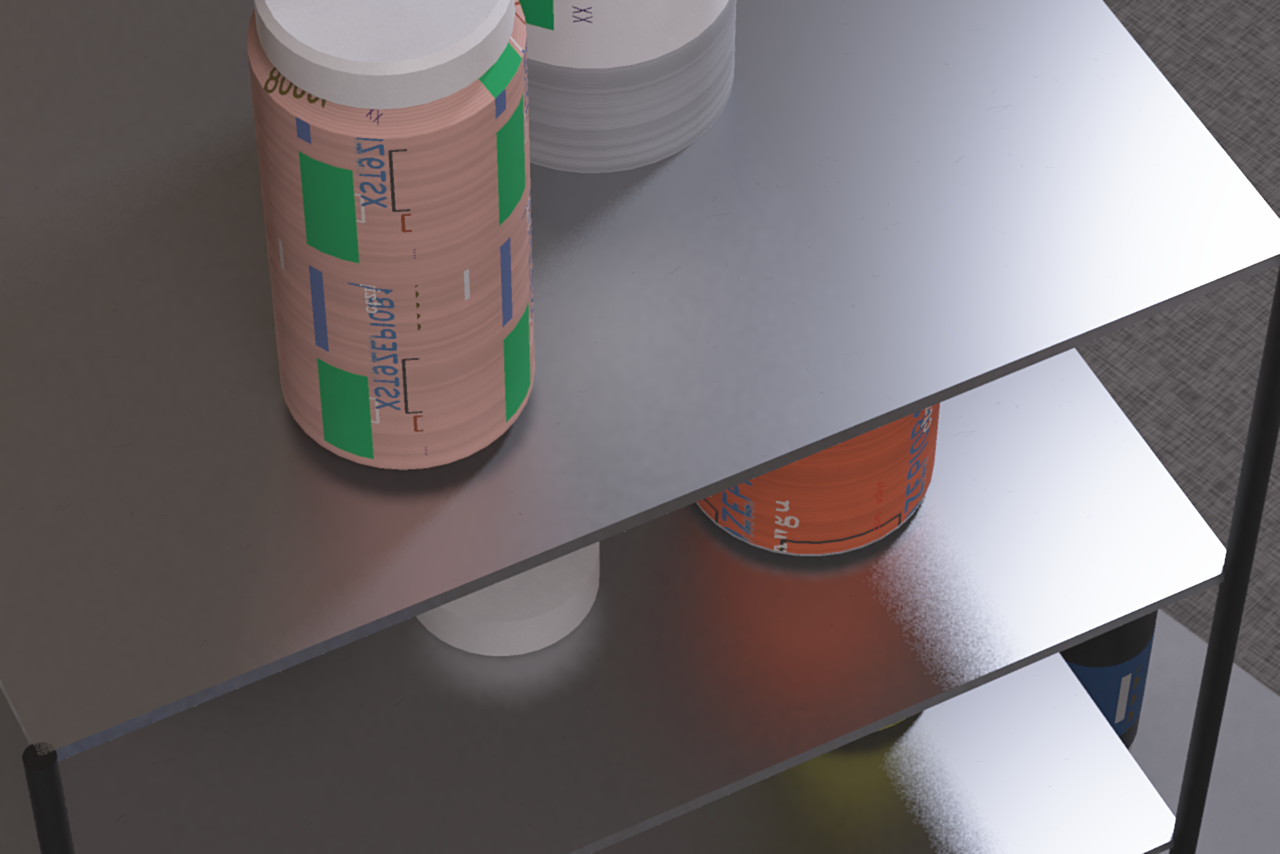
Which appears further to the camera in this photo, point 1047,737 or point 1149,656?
point 1149,656

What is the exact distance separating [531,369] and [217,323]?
0.283 ft

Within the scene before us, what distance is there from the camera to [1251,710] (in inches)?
59.81

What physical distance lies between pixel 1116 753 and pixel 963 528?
153 mm

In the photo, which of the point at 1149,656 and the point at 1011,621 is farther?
the point at 1149,656

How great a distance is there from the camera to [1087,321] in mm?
1078

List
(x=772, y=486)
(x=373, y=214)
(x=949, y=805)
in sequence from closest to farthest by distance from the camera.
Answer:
(x=373, y=214) → (x=772, y=486) → (x=949, y=805)

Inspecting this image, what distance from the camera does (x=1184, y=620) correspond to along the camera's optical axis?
229.1cm

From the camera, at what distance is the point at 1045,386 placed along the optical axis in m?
1.245

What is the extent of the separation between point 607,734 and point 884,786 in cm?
18.1

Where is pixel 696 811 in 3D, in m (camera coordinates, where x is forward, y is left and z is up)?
(1.318, -0.018, -0.120)

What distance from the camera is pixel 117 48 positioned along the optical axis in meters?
1.137

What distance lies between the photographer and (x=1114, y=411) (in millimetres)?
1239

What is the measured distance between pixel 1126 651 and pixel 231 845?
0.416 meters

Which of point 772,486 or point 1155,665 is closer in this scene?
point 772,486

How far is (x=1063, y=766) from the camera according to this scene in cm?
132.9

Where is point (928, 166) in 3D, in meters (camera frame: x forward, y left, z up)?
(1.111, -0.076, 0.069)

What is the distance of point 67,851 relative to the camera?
102.1 cm

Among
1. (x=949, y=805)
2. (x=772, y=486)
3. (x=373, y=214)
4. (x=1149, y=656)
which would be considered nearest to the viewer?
(x=373, y=214)

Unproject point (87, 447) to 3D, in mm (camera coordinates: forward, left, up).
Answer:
(1051, 138, -5)

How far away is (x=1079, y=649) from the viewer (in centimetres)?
144.8

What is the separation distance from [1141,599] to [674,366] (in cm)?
19.6
